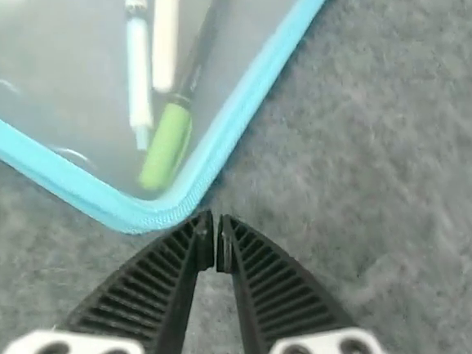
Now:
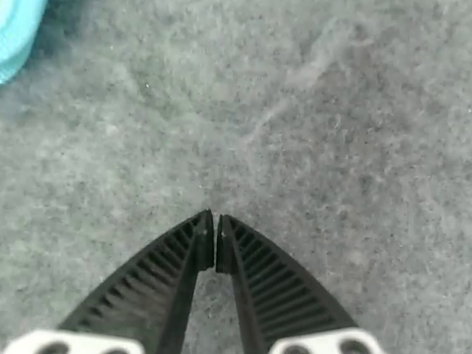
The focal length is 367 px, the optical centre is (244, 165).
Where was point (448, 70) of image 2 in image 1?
[457, 318]
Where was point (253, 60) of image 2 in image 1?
[320, 264]
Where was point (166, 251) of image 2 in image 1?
on the gripper
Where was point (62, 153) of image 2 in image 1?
hidden
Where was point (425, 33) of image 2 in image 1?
[446, 283]
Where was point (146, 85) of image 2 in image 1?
hidden
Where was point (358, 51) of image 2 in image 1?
[396, 282]
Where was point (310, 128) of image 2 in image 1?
hidden
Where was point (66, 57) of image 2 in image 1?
hidden
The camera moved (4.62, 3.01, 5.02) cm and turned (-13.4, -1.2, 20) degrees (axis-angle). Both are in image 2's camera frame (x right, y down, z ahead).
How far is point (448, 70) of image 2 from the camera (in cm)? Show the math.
Same point in image 1: (457, 318)
Lens distortion: small
With the camera's turn undone = (457, 318) rotated by (13.4, 1.2, -20) degrees = (482, 149)
Disparity in y = 149 − 70 = 79 px
Pixels from centre = 149 − 165 = -16 px
Depth = (focal length × move down − pixels from centre × move ahead) ÷ disparity = (367 × 3.01 − (-16) × 5.02) ÷ 79 = (1104.67 − (-80.32)) ÷ 79 = 1184.99 ÷ 79 = 15.0 cm
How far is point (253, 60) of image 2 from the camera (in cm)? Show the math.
Same point in image 1: (320, 264)
Lens distortion: small
With the camera's turn undone = (320, 264) rotated by (13.4, 1.2, -20) degrees = (340, 146)
Disparity in x = 340 − 253 = 87 px
Pixels from centre = 340 − 244 = 96 px
Depth = (focal length × move right − pixels from centre × move ahead) ÷ disparity = (367 × 4.62 − 96 × 5.02) ÷ 87 = (1695.54 − 481.92) ÷ 87 = 1213.62 ÷ 87 = 13.9 cm
